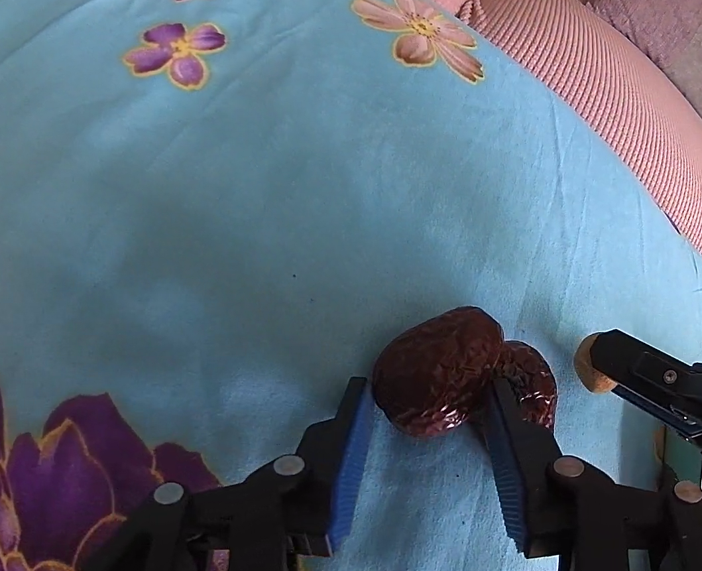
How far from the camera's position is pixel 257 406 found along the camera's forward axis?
112mm

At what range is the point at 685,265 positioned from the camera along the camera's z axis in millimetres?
242

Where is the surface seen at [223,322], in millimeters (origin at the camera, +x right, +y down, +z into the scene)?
(-38, 11, 116)

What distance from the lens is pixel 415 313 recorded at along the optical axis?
0.465ft

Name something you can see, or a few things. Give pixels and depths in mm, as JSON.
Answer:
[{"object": "wrinkled dark red date", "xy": [435, 379], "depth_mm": 108}, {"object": "blue floral cloth", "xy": [217, 213], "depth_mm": 126}]

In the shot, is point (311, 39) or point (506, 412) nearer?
point (506, 412)

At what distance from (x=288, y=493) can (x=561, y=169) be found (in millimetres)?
219

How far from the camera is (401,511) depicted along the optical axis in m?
0.114

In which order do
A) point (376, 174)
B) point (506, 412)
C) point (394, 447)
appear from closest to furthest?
1. point (506, 412)
2. point (394, 447)
3. point (376, 174)

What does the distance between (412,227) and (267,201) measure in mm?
56

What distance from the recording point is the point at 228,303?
0.390 ft

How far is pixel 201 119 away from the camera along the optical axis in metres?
0.133

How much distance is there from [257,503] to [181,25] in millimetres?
178

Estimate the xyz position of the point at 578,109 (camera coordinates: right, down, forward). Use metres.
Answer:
(0.194, -0.158, 0.293)

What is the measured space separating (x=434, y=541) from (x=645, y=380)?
0.091 metres

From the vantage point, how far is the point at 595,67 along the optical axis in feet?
1.035

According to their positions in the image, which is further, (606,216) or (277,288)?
(606,216)

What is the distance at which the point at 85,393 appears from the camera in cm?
9.3
